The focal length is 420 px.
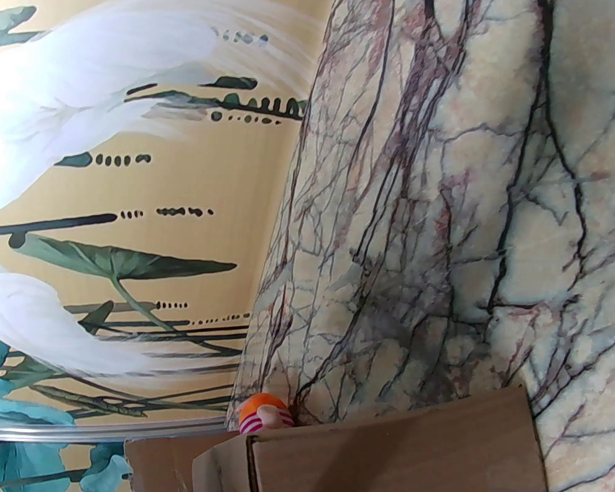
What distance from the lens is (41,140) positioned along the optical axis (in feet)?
1.403

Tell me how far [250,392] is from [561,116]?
666mm

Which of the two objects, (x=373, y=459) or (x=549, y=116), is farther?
(x=549, y=116)

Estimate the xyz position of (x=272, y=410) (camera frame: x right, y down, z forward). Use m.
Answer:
(-0.041, 0.199, 0.481)

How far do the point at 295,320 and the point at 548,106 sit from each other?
409 millimetres

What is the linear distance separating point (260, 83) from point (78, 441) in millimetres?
895

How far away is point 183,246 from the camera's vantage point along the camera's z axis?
0.607 metres

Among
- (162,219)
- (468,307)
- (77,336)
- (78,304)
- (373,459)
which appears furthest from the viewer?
(77,336)

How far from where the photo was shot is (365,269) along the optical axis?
38.2cm

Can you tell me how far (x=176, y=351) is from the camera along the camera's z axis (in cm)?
75.6

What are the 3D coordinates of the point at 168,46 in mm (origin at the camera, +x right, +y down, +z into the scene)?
(-154, -233, 421)

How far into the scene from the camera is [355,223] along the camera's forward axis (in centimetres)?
39.8

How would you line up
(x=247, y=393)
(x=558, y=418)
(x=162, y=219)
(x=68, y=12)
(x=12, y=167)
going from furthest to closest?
(x=247, y=393)
(x=162, y=219)
(x=12, y=167)
(x=68, y=12)
(x=558, y=418)

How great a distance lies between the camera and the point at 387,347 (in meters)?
0.347

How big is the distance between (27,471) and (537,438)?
103.0 centimetres

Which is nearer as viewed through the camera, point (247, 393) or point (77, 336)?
point (77, 336)

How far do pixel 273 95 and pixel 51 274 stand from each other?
0.423 m

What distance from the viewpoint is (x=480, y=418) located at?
187 mm

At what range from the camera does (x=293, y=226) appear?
53.5 cm

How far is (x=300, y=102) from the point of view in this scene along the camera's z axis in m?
0.525

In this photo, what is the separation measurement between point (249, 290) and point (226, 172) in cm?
23.5

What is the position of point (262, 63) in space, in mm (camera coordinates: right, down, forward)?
(-52, -224, 473)

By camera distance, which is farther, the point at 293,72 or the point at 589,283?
the point at 293,72
